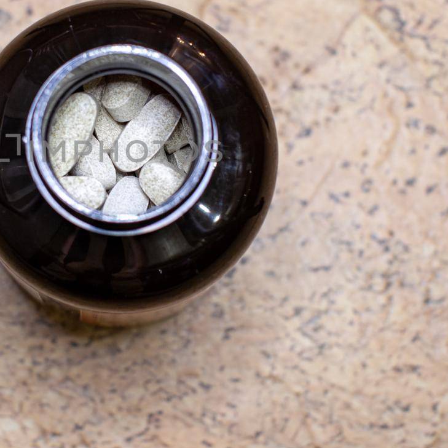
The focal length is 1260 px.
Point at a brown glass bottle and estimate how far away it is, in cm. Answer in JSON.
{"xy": [96, 239], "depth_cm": 26.1}
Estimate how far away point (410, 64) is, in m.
0.344
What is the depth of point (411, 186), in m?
0.340
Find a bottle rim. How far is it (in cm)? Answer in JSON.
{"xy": [107, 68], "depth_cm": 26.2}
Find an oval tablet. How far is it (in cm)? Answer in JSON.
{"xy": [70, 131], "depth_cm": 27.0}
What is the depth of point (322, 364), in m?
0.336
